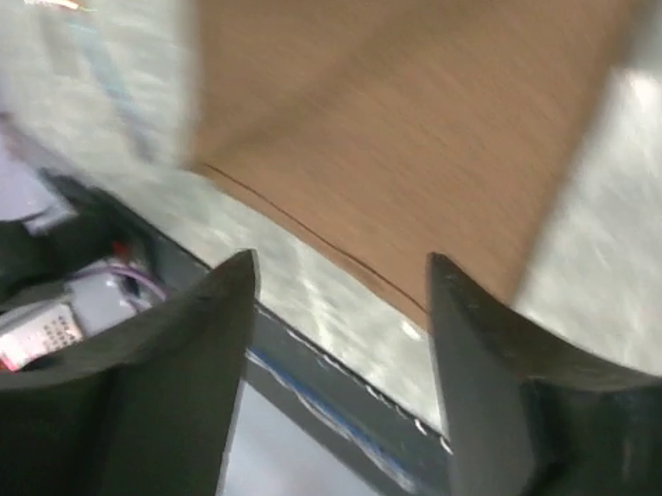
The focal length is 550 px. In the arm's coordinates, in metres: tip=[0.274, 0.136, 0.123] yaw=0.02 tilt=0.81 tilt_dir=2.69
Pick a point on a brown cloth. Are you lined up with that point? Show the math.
Brown cloth: pixel (414, 27)
Where the gripper would land if lowered straight down: (532, 144)
Gap right in the image ≈ -0.058 m
Gap up in the image ≈ 0.036 m
Image right, in the arm's axes = (cos(yaw), sin(yaw)) = (cos(0.02), sin(0.02)) = (1.000, 0.020)
Image up, in the arm's axes = (-sin(yaw), cos(yaw)) = (-0.020, 1.000)
Move = gap right · image right + gap up · image up = -0.058 · (1.000, 0.020) + 0.036 · (-0.020, 1.000) = (-0.059, 0.035) m
New position = tip + move = (0.274, 0.136) + (-0.059, 0.035) = (0.215, 0.171) m
Length of the move = √((-0.059)² + 0.035²) = 0.069 m
Lined up (within 0.02 m)? 0.069 ≥ 0.02, so no
